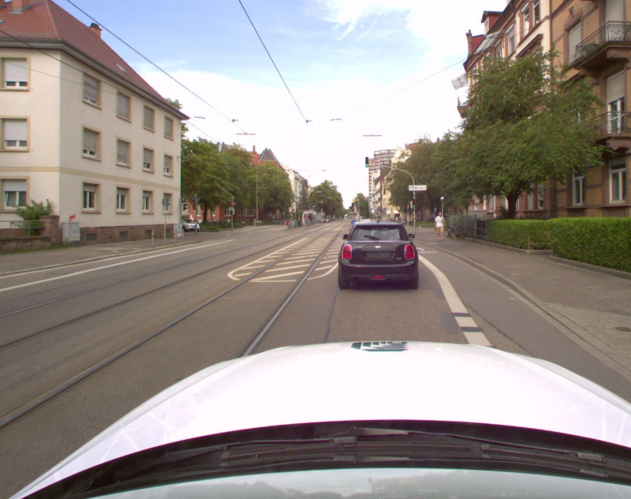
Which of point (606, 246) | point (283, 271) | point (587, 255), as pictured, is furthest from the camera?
point (283, 271)

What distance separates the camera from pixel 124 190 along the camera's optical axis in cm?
2476

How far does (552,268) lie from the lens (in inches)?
321

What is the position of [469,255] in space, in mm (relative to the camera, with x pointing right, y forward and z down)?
(5717, 11929, 233)

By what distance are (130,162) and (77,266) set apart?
13.1 metres

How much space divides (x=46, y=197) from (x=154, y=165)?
8776 millimetres

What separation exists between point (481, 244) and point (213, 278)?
12.6 m

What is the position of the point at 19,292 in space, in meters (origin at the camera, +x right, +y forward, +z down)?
(-6.30, 8.92, 0.84)

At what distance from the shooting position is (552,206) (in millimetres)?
17073

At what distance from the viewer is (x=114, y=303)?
732 centimetres

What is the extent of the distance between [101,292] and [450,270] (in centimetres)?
842

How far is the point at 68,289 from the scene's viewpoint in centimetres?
906

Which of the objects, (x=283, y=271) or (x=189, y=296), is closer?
(x=189, y=296)

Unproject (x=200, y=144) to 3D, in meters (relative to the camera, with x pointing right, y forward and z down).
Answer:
(-12.17, 39.42, -11.59)

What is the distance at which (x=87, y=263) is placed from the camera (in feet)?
48.4

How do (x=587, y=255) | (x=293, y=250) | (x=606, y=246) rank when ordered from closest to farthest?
(x=606, y=246) < (x=587, y=255) < (x=293, y=250)

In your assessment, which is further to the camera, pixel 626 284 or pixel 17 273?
pixel 17 273

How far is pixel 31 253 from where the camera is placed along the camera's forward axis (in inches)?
711

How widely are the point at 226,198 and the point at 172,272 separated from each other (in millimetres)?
41326

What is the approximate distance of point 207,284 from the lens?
29.4 feet

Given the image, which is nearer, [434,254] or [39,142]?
[434,254]

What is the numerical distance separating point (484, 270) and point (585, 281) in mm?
2624

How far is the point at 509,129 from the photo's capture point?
1222cm
